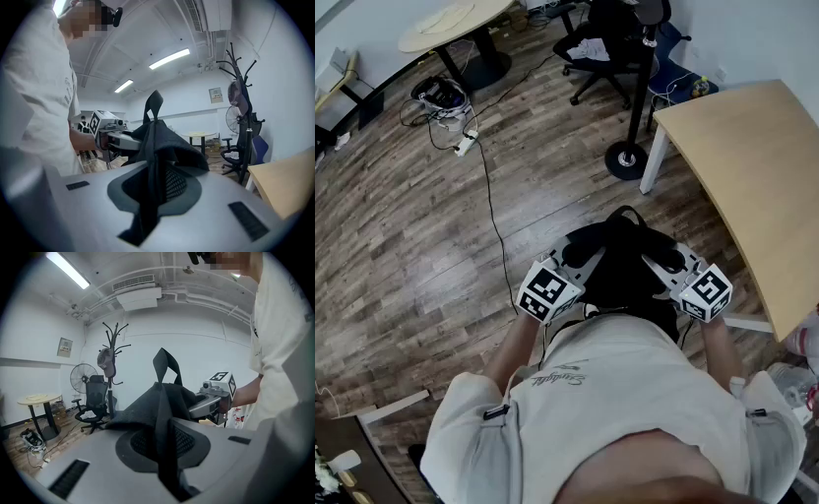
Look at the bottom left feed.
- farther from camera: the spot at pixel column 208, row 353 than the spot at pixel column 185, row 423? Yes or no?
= Yes.
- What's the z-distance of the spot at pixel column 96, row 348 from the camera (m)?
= 1.82
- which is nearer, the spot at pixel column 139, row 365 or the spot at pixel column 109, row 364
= spot at pixel column 109, row 364
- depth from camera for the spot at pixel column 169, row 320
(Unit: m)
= 1.50
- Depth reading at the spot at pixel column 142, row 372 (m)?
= 1.64
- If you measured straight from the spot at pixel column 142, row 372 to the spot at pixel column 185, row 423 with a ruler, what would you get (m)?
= 1.62
